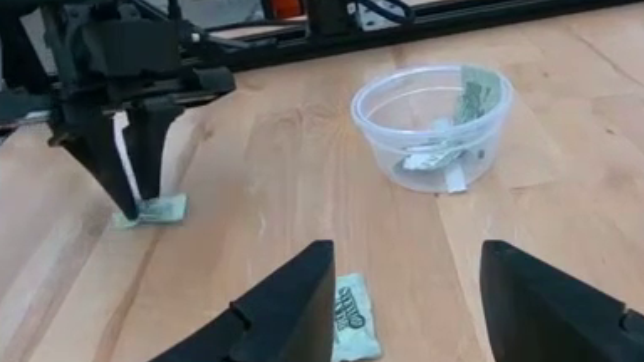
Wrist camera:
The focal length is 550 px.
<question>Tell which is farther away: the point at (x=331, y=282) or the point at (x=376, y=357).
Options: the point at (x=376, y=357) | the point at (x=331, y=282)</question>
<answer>the point at (x=376, y=357)</answer>
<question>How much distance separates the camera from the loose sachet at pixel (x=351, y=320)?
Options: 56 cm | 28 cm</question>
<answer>28 cm</answer>
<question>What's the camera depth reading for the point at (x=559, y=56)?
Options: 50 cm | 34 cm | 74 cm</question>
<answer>50 cm</answer>
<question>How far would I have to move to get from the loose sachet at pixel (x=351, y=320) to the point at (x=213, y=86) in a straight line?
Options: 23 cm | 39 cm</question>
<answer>23 cm</answer>
